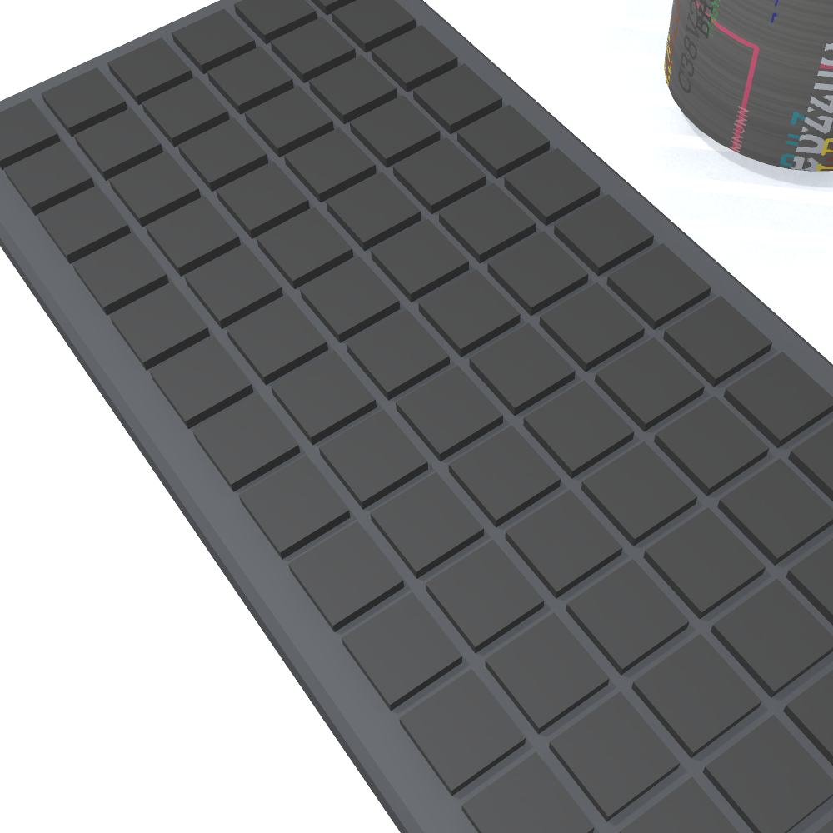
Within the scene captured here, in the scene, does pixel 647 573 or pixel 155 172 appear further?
pixel 155 172

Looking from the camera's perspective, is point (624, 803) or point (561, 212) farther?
point (561, 212)

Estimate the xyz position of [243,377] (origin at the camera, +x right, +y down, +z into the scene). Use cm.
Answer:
(-3.7, -0.8, 26.8)

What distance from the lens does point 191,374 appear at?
0.882ft

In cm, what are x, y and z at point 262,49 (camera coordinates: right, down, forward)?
(-4.0, -9.5, 32.6)

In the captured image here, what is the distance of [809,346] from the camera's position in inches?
10.61

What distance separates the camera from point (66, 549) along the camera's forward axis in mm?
266

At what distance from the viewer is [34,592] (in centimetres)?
26.0

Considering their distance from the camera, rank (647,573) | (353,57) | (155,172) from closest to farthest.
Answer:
(647,573) → (155,172) → (353,57)

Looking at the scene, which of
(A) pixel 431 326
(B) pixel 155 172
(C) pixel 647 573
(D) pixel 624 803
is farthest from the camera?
(B) pixel 155 172

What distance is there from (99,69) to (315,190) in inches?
3.02

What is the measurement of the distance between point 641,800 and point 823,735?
1.33 inches

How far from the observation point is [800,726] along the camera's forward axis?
22.2cm

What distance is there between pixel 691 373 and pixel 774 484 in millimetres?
30

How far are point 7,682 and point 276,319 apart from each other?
93 mm

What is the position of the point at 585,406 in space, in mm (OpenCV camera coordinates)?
(35, -2, 260)

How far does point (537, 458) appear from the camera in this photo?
0.253 metres

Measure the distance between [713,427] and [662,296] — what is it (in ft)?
0.116

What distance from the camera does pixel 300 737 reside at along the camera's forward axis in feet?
0.789

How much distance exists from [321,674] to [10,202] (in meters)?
0.147

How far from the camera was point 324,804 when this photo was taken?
0.233 m

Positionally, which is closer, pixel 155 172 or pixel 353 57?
pixel 155 172

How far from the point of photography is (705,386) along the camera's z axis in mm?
265
